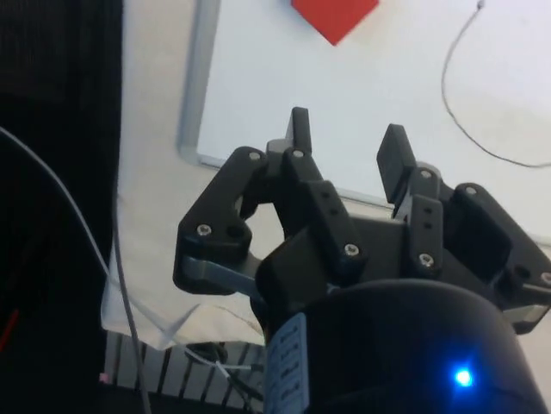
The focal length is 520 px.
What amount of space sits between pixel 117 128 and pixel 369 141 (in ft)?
3.545

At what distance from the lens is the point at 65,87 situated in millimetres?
1403

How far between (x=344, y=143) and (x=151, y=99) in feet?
0.678

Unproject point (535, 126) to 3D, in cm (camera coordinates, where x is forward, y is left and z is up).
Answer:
(52.7, -25.7, 9.0)

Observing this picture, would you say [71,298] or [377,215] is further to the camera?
[71,298]

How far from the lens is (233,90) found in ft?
1.708

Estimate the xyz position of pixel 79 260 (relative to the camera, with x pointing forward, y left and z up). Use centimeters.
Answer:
(114.9, 43.1, -9.7)

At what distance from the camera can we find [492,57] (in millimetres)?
480

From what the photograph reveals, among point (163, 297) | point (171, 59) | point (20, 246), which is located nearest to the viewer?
point (171, 59)

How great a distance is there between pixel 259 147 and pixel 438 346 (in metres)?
0.471

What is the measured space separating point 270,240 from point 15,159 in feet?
2.983

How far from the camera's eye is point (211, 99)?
53.0 centimetres

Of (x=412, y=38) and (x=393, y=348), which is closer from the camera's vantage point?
(x=393, y=348)

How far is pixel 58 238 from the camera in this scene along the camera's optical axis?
3.838 ft

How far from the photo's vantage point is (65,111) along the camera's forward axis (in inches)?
57.26

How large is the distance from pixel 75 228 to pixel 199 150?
73.8 cm

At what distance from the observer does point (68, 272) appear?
44.36 inches

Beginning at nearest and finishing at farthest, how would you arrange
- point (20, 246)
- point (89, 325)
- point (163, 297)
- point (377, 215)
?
point (377, 215) → point (163, 297) → point (89, 325) → point (20, 246)

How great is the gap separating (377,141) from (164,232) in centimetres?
29.7

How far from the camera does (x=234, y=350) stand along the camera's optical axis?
0.838 m

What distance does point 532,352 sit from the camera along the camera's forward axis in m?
0.787

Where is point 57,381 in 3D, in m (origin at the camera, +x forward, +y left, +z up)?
(0.956, 0.398, -0.299)
